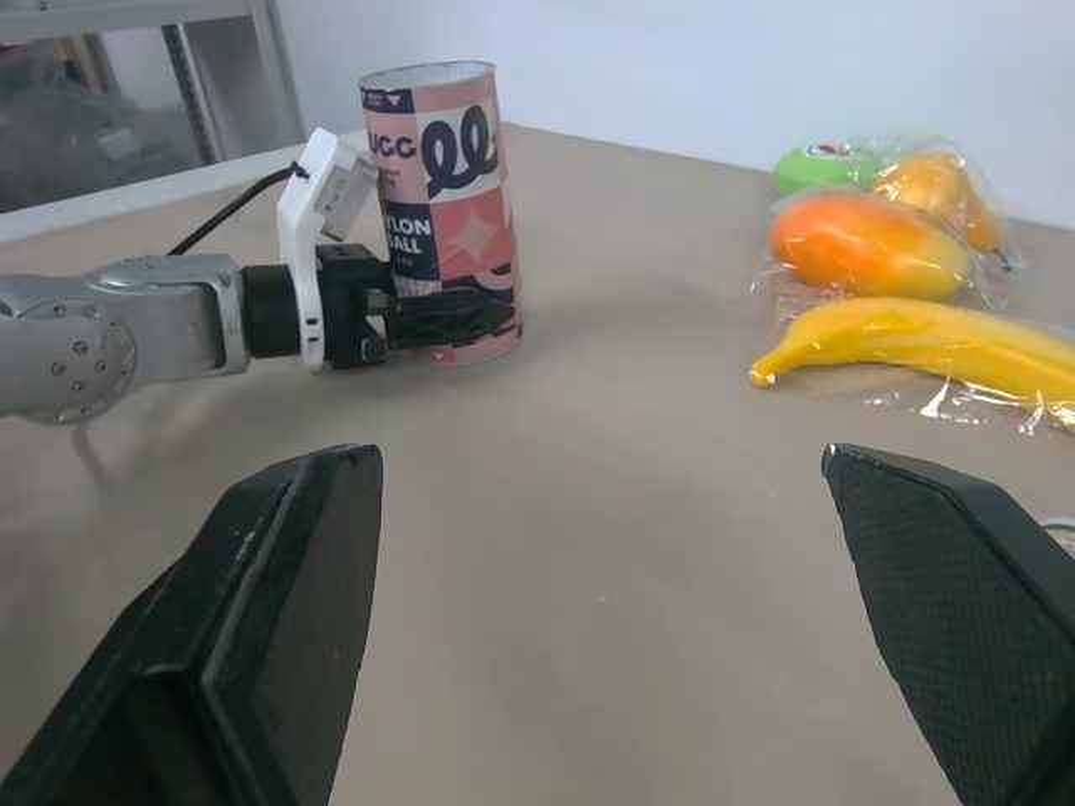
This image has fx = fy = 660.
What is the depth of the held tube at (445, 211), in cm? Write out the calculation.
Actual size: about 6.7 cm
Edge pixels: (383, 219), (508, 204)
Size in the image = sqrt((508 - 383)^2 + (219 - 204)^2) = 126 px
Distance = focal length * actual size / size in the image = 660 * 6.7 / 126 = 35.1 cm
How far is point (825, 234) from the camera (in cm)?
39.7
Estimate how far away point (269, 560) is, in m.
0.06
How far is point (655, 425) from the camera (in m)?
0.31
